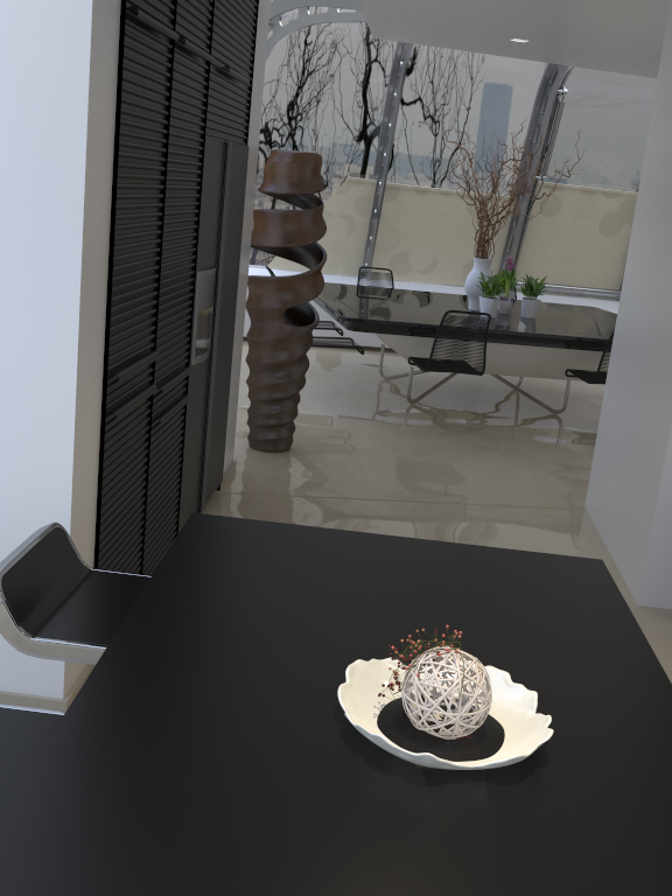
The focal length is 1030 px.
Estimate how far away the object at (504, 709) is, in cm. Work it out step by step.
Edge pixels: (340, 706), (551, 723)
Real span ≈ 33.4 cm
Span in pixels = √((551 − 340)² + (723 − 706)²) = 212 px
Depth = focal length × real span / span in pixels = 1030 × 33.4 / 212 = 162.3 cm
